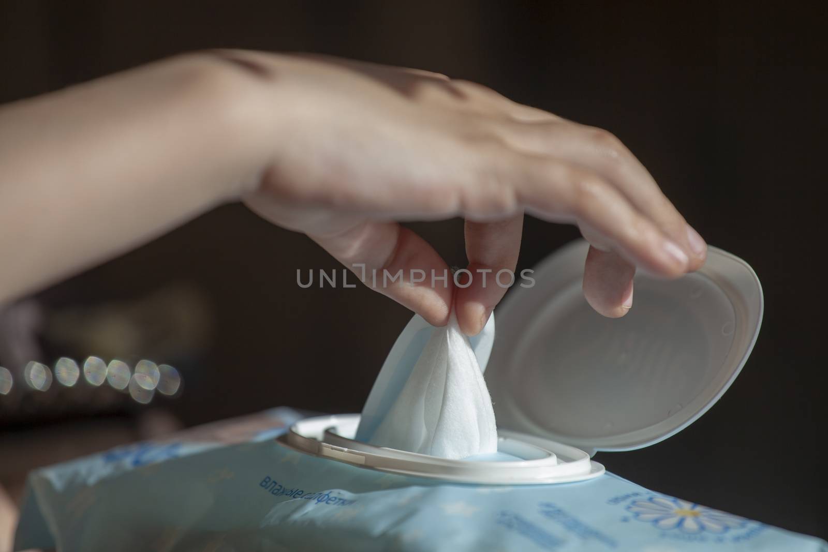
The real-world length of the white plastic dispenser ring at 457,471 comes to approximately ninety millimetres.
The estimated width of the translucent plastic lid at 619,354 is seventy millimetres.
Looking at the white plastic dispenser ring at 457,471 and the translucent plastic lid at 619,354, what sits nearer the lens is the white plastic dispenser ring.
